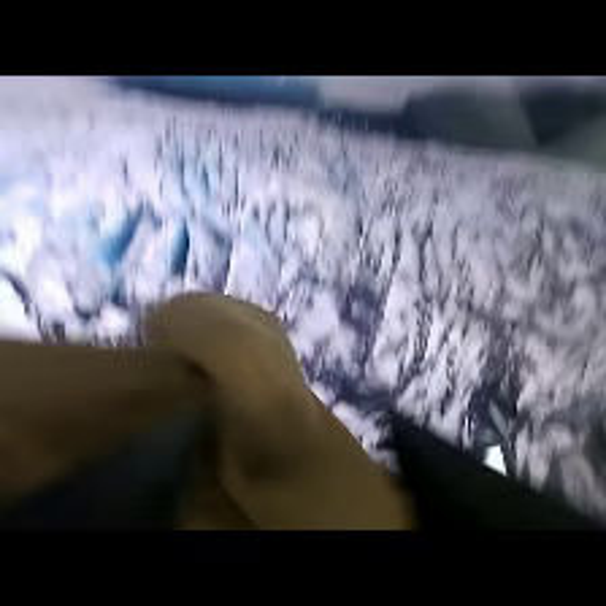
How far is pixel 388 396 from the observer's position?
557mm

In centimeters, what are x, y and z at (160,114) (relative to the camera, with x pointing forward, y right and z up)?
(53.9, -10.2, 16.5)

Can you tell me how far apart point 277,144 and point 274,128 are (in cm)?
1.8

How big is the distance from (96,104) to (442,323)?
36.4 cm

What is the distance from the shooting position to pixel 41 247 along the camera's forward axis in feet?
1.460

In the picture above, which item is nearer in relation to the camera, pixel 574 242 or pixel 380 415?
pixel 380 415

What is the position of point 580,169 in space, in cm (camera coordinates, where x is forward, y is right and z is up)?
(84.5, 38.6, 18.8)

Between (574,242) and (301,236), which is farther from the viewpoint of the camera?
(574,242)

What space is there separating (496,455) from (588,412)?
0.157 meters

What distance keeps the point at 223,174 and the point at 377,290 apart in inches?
6.83

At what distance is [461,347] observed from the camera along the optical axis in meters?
0.625

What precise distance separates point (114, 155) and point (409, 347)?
0.991 feet

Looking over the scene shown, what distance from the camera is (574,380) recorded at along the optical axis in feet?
2.286

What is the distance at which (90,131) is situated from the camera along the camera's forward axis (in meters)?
0.499

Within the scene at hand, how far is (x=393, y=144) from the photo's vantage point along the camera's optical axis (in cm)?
68.1

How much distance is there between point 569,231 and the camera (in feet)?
2.600

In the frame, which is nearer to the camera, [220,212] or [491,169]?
[220,212]

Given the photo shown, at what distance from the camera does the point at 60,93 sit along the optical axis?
498mm

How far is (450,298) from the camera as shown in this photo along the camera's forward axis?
64.2 centimetres

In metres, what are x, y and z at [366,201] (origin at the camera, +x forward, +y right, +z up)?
(0.630, 0.080, 0.109)

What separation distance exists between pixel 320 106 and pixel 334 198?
0.101 m
